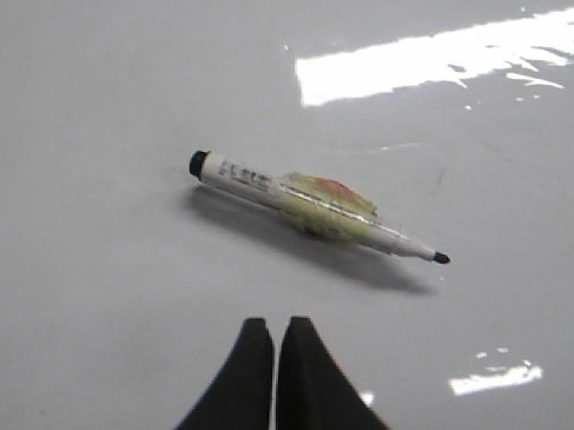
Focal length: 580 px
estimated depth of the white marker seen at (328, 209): 273 millimetres
